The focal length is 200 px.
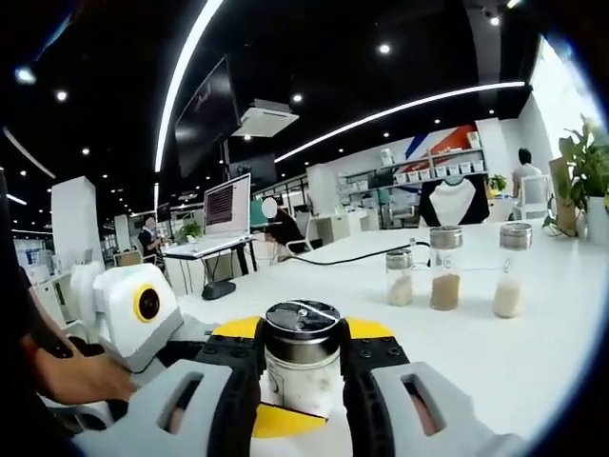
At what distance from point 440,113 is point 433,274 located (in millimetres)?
5283

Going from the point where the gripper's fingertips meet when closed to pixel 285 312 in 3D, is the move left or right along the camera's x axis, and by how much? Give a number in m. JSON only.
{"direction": "left", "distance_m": 0.021}

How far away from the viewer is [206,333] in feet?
0.464

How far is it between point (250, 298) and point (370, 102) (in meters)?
4.110

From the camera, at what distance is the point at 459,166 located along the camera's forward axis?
11.017 ft

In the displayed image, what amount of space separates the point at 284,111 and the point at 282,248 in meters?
2.133

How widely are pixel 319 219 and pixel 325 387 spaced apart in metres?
3.917

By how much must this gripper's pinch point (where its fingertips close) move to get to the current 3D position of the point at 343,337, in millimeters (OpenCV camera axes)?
(10, 1, -37)

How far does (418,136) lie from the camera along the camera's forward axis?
4263 millimetres

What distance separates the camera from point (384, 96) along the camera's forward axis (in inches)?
118.33

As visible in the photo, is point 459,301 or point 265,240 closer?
point 459,301

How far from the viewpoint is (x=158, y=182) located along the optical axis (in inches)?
184.25

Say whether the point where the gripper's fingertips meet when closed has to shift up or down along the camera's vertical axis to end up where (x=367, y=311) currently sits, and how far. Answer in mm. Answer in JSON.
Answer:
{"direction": "down", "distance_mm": 82}

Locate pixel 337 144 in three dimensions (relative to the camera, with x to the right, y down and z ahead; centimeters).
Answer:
(98.3, -239.5, 532.8)

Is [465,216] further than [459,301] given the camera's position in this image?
Yes

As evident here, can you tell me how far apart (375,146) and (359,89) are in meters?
2.559

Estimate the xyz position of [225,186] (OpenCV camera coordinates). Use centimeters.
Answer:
(-34.3, -18.6, 82.9)

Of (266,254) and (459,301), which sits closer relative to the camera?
(459,301)

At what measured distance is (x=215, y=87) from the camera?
57.9cm

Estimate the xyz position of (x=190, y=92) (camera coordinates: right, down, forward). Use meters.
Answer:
(-1.634, -1.977, 2.098)

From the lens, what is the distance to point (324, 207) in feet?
18.602

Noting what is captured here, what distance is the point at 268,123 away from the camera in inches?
117.93

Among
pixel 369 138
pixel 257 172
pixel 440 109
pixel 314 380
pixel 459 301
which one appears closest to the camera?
pixel 314 380

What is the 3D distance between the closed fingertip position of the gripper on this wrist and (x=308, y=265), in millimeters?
539

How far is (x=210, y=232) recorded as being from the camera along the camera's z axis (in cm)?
85.9

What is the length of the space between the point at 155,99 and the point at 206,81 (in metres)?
2.428

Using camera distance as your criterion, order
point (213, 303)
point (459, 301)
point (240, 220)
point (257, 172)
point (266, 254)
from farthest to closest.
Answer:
point (266, 254) → point (257, 172) → point (240, 220) → point (213, 303) → point (459, 301)
